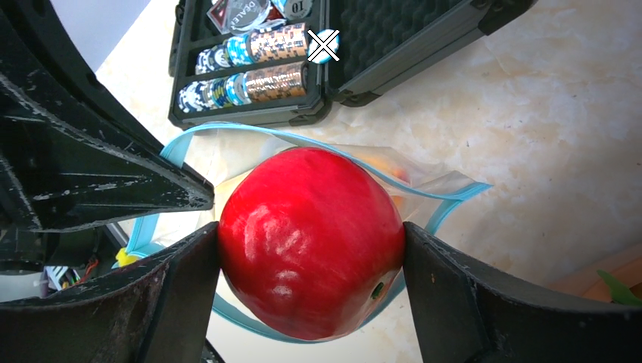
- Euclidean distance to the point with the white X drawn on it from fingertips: 27.4 centimeters
